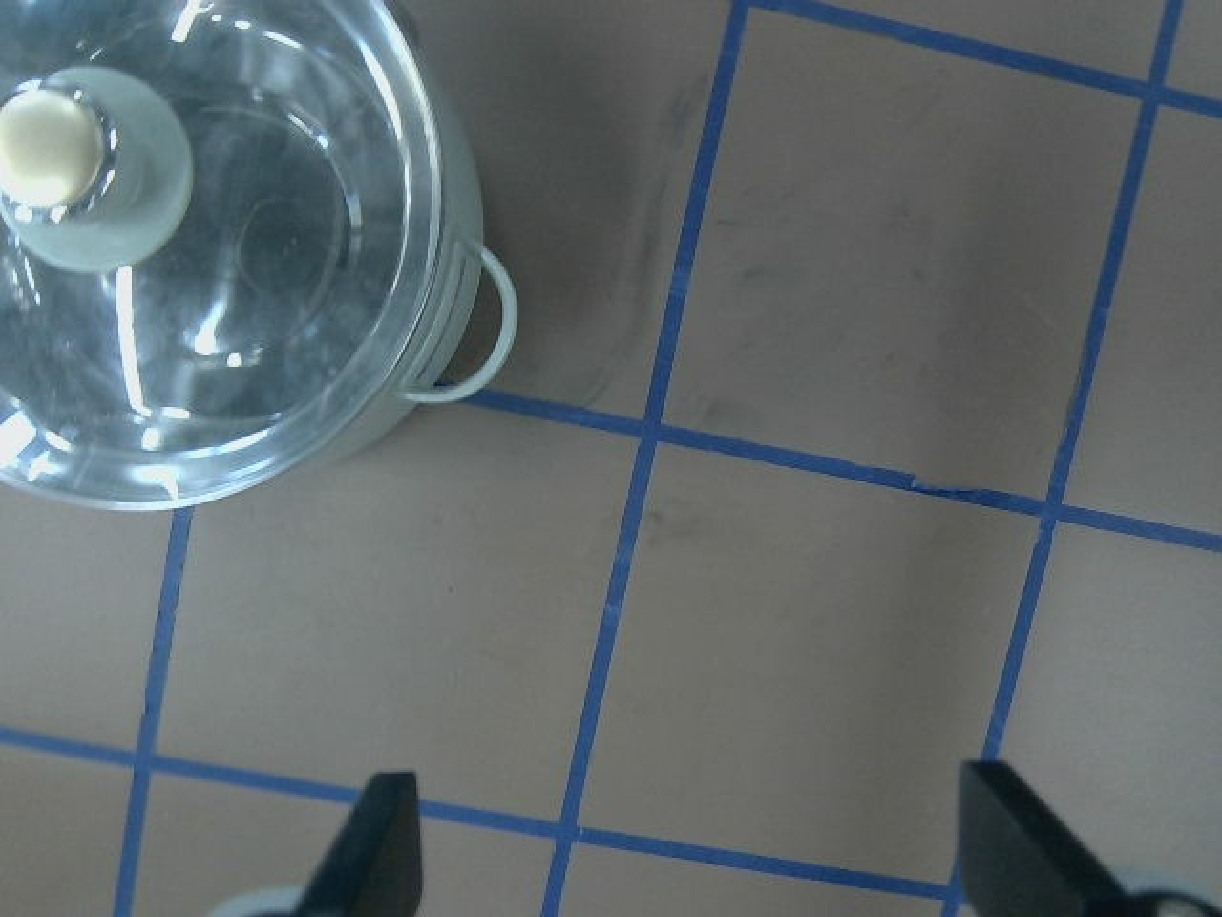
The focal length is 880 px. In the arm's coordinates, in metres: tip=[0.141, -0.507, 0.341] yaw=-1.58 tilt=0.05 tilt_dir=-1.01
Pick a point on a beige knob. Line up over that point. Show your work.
Beige knob: pixel (52, 151)
Spot straight below the gripper: (615, 520)
Gap right in the image ≈ -0.185 m
Gap up in the image ≈ 0.151 m
Image right, in the arm's axes = (cos(yaw), sin(yaw)) = (cos(-1.58), sin(-1.58)) = (-0.009, -1.000)
Image up, in the arm's axes = (-sin(yaw), cos(yaw)) = (1.000, -0.009)
Move = gap right · image right + gap up · image up = -0.185 · (-0.009, -1.000) + 0.151 · (1.000, -0.009) = (0.153, 0.184) m
New position = tip + move = (0.141, -0.507) + (0.153, 0.184) = (0.294, -0.323) m
Length of the move = √(0.153² + 0.184²) = 0.239 m
Already lined up (within 0.02 m)? 0.239 ≥ 0.02, so no
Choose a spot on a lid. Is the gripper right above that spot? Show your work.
Lid: pixel (231, 352)
Spot straight below the gripper: (615, 520)
Gap right in the image ≈ -0.166 m
Gap up in the image ≈ 0.091 m
Image right, in the arm's axes = (cos(yaw), sin(yaw)) = (cos(-1.58), sin(-1.58)) = (-0.009, -1.000)
Image up, in the arm's axes = (-sin(yaw), cos(yaw)) = (1.000, -0.009)
Move = gap right · image right + gap up · image up = -0.166 · (-0.009, -1.000) + 0.091 · (1.000, -0.009) = (0.092, 0.165) m
New position = tip + move = (0.141, -0.507) + (0.092, 0.165) = (0.233, -0.342) m
Length of the move = √(0.092² + 0.165²) = 0.189 m
Lined up (within 0.02 m)? 0.189 ≥ 0.02, so no
